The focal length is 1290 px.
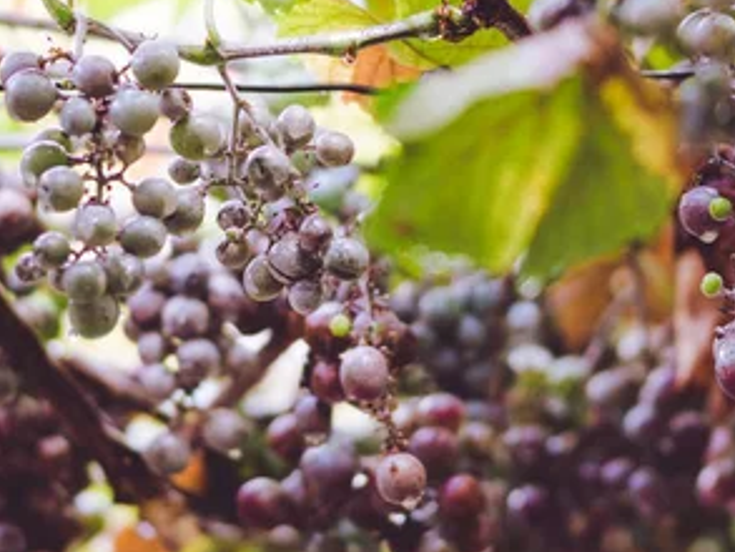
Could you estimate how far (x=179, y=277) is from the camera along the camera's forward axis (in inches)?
24.9

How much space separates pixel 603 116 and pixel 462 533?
0.32m

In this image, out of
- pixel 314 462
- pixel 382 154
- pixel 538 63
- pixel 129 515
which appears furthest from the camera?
pixel 129 515

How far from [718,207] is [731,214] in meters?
0.02

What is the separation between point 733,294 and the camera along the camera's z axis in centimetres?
45

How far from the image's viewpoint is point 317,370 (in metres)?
0.56

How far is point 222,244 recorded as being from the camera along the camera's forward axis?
469 millimetres

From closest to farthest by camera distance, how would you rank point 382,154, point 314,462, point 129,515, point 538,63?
point 538,63, point 314,462, point 382,154, point 129,515

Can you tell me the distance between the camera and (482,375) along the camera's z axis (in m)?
0.79

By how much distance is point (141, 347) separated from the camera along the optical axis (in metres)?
0.63

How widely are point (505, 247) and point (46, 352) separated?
296mm

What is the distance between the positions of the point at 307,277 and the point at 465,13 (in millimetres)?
108

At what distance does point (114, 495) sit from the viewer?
67 centimetres

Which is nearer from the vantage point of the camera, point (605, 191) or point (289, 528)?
point (605, 191)

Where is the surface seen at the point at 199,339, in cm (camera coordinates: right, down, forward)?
(-8, 3, 62)

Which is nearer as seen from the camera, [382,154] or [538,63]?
[538,63]

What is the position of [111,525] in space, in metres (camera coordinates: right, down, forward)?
(-0.18, 0.18, 0.91)

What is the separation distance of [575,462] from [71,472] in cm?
31

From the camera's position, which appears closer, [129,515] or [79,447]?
[79,447]

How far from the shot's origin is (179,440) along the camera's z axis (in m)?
0.62

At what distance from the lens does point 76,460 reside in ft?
2.17

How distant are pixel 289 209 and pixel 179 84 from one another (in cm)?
6

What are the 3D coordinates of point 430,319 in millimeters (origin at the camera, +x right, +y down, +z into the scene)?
(37, 26, 781)
